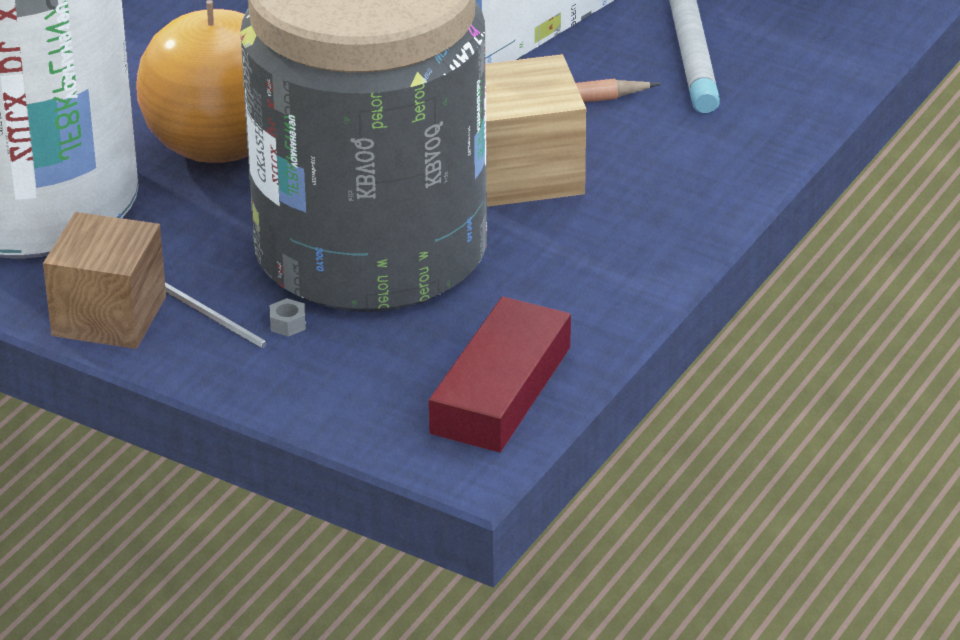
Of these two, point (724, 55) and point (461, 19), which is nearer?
point (461, 19)

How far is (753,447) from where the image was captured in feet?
7.466

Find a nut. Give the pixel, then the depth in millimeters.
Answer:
(287,317), 1158 millimeters

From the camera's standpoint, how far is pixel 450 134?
3.714 ft

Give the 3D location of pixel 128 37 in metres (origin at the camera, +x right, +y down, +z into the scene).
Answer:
(-0.148, -0.119, 1.326)

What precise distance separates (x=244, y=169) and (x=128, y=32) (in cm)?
11.7

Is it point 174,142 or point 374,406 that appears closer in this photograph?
point 374,406

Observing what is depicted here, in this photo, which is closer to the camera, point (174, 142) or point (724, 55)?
point (174, 142)

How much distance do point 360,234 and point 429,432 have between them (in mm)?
81

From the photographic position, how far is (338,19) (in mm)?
1107

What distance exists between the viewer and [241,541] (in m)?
2.198

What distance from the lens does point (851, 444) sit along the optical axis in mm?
2277

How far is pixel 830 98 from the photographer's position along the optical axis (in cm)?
128.4

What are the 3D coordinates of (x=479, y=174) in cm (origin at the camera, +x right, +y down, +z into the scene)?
(0.0, -5.4, 116.2)

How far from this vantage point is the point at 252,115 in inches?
44.96

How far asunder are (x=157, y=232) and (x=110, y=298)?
0.108ft

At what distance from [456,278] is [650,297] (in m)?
0.073

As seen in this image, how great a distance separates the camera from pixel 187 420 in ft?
3.708
